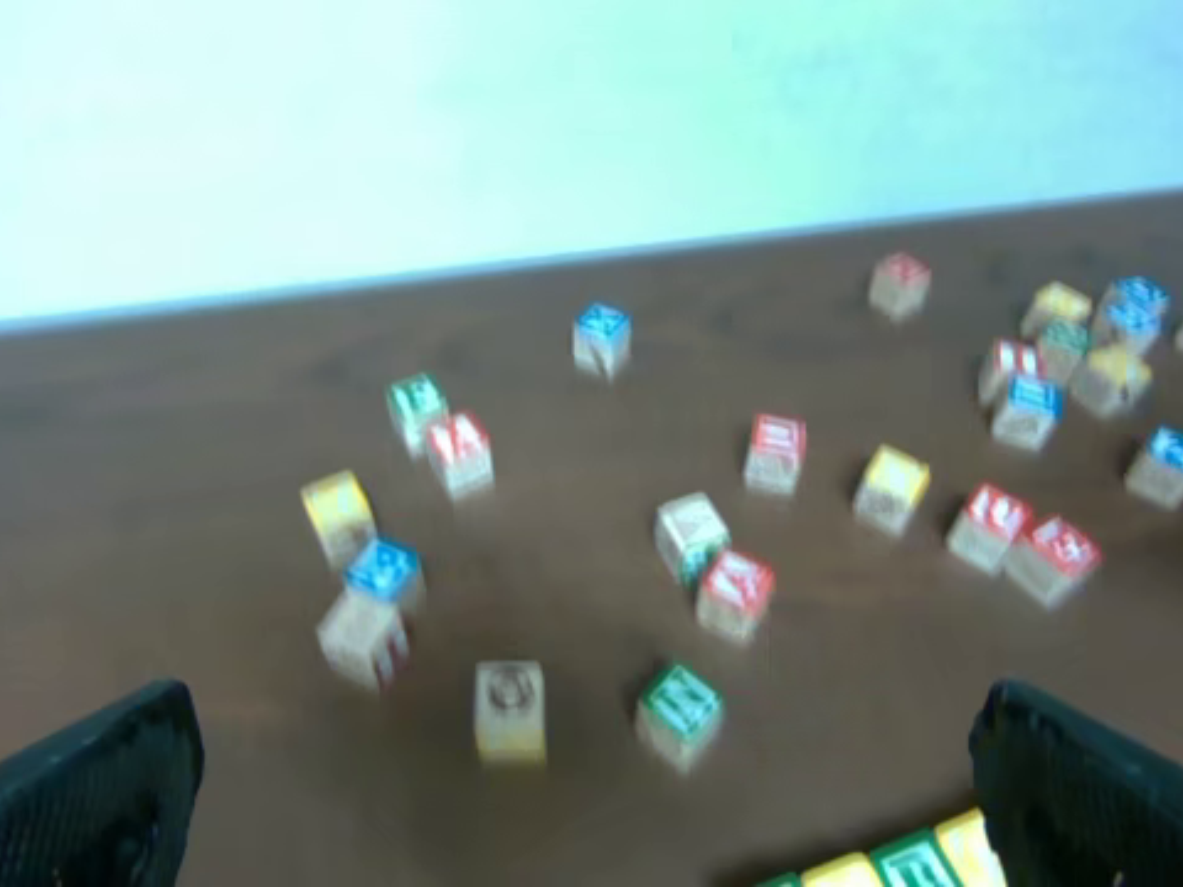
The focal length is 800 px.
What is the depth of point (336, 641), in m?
0.38
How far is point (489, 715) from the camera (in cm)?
35.7
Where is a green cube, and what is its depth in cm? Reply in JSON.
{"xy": [915, 851], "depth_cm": 32.1}
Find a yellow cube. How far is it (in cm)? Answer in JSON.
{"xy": [959, 834], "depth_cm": 32.6}
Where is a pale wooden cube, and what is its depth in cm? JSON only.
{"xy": [511, 688], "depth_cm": 36.6}
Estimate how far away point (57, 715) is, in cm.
38.5
